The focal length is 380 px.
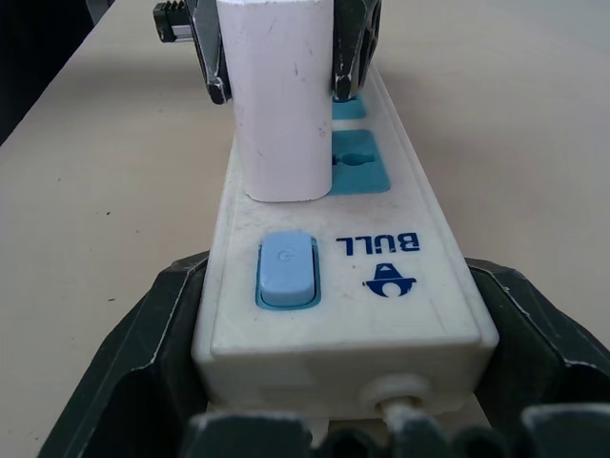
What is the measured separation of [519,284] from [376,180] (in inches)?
1.65

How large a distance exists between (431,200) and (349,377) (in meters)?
0.048

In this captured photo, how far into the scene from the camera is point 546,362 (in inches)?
2.30

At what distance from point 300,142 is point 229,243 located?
0.028m

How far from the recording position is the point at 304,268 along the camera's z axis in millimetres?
74

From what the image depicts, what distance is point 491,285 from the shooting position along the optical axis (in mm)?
73

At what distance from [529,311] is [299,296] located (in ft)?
0.132

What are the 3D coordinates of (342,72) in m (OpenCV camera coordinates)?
(0.009, -0.033, 0.079)

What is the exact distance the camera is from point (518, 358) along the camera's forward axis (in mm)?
63

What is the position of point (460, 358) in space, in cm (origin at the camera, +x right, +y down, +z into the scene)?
(2.9, 2.3, 6.6)

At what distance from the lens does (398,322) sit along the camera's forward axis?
0.067 metres

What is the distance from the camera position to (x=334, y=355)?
65 mm

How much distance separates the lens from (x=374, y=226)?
8.6 cm

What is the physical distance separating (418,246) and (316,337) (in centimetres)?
3.1

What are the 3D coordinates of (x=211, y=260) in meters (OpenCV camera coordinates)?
(-0.019, 0.007, 0.081)

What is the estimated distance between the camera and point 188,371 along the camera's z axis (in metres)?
0.064

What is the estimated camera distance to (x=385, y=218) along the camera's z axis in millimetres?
88

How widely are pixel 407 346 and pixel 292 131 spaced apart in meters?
0.050
